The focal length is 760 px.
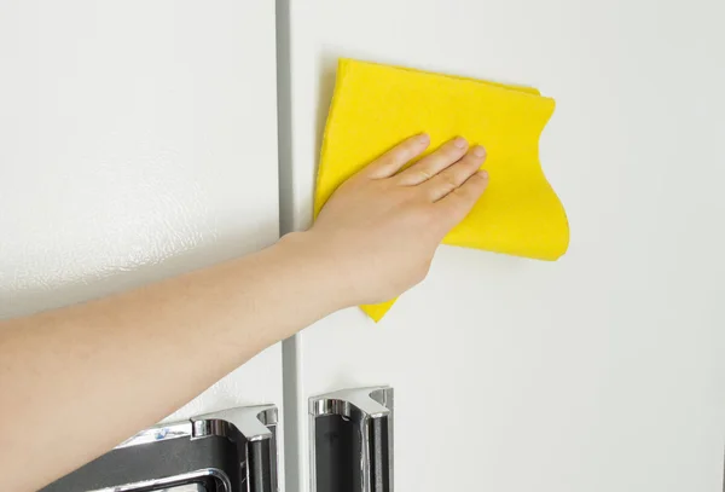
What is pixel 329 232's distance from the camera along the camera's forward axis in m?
0.49

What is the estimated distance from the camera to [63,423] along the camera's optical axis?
1.23 feet

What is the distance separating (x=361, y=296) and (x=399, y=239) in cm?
5

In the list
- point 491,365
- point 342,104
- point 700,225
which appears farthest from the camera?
point 700,225

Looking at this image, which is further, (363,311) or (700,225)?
(700,225)

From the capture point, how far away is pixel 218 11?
48 centimetres

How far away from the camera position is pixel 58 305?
44 centimetres

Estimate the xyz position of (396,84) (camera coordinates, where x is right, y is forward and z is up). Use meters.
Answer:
(0.02, 0.52, 0.11)

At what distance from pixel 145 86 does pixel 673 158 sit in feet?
1.56

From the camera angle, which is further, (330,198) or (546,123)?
(546,123)

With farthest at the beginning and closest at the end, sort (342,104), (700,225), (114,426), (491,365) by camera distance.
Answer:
(700,225) > (491,365) > (342,104) > (114,426)

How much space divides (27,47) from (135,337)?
0.17 m

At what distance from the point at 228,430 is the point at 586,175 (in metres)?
0.36

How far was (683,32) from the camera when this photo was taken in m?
0.69

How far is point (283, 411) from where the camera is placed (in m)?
0.53

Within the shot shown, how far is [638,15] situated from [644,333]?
0.28 metres

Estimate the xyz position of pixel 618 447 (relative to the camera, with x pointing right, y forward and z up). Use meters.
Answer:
(0.23, 0.67, -0.18)

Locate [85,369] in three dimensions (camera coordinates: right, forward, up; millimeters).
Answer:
(-140, 386, -62)

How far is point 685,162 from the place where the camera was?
0.70m

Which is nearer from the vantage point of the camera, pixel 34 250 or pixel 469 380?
pixel 34 250

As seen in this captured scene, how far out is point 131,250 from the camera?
463 millimetres

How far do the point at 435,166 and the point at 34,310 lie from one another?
0.93ft

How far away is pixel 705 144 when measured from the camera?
709 millimetres
